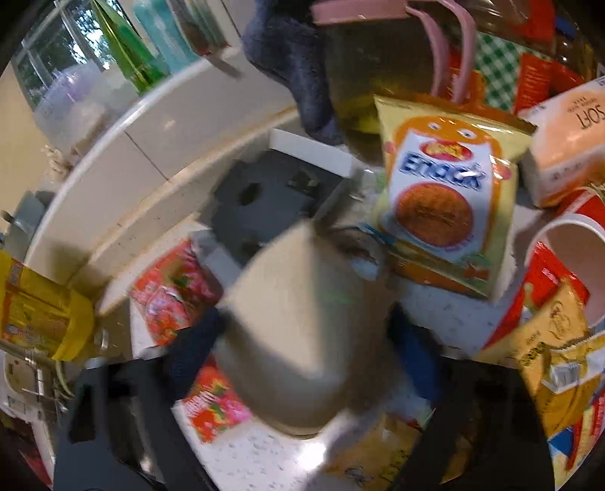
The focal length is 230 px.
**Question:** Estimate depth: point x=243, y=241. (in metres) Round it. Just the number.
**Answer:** 0.15

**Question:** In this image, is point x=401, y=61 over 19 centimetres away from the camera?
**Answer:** No.

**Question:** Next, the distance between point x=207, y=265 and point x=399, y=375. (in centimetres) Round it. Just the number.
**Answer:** 15

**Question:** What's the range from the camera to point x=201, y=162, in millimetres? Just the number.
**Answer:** 190

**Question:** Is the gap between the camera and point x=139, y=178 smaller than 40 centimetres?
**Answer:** Yes.

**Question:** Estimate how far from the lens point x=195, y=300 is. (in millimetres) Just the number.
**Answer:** 138

